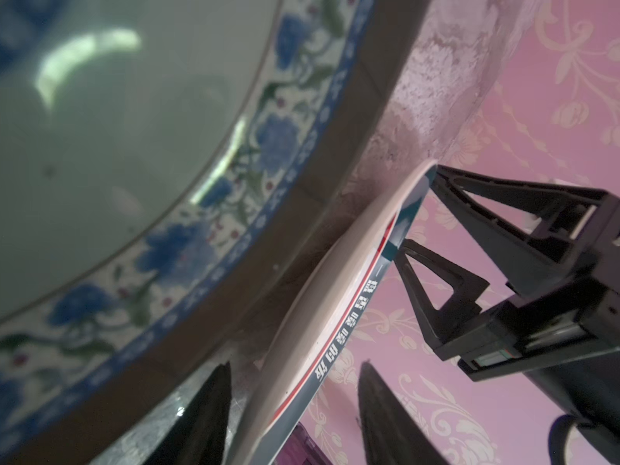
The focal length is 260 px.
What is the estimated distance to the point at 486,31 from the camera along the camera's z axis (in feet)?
0.485

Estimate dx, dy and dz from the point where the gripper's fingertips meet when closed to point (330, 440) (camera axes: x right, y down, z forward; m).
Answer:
(0.038, 0.279, 0.352)

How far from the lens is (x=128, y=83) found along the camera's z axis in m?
0.033

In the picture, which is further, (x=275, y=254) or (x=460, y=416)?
(x=460, y=416)

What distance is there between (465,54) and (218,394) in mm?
185

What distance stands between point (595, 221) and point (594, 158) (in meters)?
0.201

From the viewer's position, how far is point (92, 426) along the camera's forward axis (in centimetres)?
4.5

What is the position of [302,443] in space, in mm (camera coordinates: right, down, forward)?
(-12, 271, 362)

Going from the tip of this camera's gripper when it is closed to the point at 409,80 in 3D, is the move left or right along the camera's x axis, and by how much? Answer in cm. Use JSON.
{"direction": "right", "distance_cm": 4.5}

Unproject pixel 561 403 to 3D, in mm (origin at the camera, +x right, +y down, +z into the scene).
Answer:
(128, 82, 142)

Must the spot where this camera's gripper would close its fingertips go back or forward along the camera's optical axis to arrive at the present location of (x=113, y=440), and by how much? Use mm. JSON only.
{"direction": "back", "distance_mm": 49}

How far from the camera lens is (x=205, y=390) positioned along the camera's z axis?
0.078 metres

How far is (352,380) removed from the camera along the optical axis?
414mm

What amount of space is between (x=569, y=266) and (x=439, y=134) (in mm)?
108

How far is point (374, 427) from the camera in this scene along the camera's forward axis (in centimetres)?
7.9

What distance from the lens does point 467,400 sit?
331 mm

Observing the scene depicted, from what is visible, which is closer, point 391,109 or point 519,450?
point 391,109

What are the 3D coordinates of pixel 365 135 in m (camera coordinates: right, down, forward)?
(0.013, -0.021, 0.061)

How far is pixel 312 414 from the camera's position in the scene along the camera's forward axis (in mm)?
465

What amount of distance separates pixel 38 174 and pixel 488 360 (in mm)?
204

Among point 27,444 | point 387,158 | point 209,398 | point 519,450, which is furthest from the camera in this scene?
point 519,450

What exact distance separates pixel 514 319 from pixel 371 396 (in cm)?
11.3

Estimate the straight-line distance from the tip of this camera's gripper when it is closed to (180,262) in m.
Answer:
0.065

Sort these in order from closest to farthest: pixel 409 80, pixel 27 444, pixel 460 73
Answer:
pixel 27 444, pixel 409 80, pixel 460 73

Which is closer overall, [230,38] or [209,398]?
[230,38]

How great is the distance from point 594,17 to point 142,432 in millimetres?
432

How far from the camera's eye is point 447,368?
340mm
